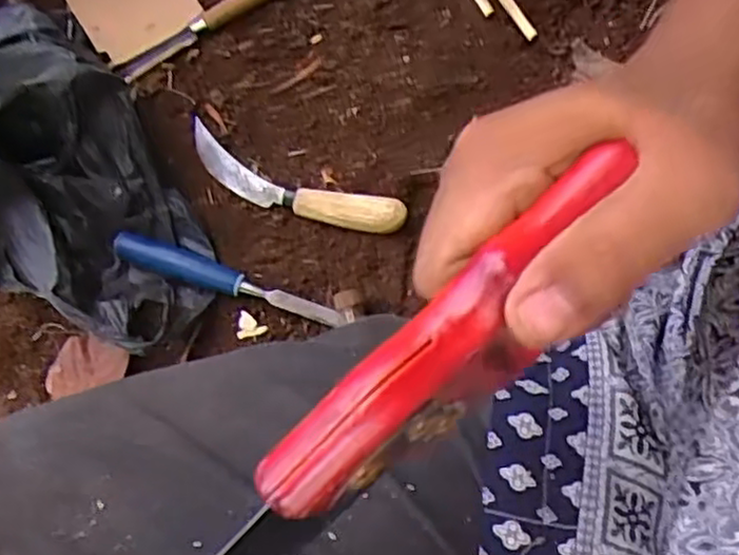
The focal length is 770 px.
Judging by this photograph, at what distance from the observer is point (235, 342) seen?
622 millimetres

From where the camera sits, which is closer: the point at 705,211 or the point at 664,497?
the point at 705,211

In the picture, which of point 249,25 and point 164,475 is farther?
point 249,25

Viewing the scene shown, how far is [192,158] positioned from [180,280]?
0.115 metres

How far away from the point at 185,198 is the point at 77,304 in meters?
0.121

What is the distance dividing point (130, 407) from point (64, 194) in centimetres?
34.7

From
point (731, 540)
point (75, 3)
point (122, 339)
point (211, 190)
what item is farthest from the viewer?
point (75, 3)

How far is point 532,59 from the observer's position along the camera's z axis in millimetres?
658

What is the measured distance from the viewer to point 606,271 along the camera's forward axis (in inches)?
7.82

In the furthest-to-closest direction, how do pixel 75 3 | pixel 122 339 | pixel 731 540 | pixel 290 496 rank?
pixel 75 3 > pixel 122 339 > pixel 731 540 > pixel 290 496

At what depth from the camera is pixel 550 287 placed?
0.199m

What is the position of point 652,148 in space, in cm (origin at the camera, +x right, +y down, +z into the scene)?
(7.6, -3.5, 20.7)

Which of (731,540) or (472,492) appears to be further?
(472,492)

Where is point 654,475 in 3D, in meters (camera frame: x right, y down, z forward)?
(0.119, 0.083, 0.325)

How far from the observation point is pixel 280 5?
2.348ft

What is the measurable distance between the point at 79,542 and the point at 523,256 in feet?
0.705

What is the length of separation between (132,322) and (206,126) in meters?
0.188

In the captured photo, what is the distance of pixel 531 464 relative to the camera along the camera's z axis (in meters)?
0.331

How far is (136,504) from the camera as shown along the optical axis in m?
0.313

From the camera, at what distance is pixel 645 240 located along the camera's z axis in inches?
7.83

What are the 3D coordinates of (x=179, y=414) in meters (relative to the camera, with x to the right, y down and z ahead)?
(-0.083, 0.060, 0.341)

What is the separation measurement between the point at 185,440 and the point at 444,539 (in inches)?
4.57

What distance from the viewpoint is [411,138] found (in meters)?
0.655
